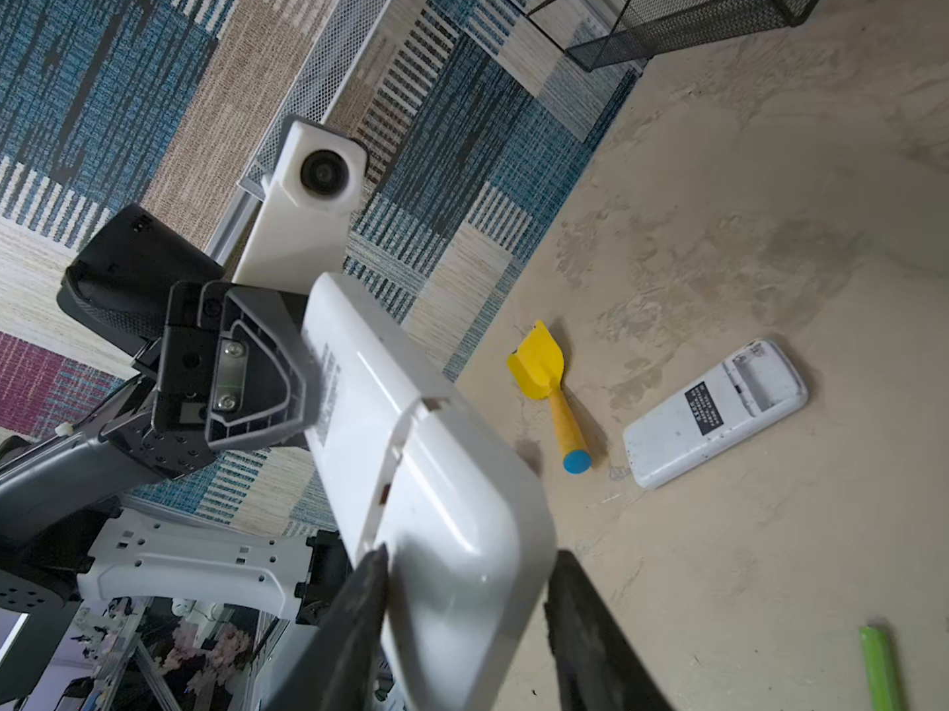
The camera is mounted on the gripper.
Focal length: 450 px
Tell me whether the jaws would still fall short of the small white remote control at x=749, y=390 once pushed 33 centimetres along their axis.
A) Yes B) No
B) No
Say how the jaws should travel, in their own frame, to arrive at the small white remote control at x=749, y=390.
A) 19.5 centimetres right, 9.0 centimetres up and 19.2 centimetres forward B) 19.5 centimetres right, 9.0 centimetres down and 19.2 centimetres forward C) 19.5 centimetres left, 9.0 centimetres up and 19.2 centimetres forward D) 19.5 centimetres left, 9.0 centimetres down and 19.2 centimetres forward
B) 19.5 centimetres right, 9.0 centimetres down and 19.2 centimetres forward
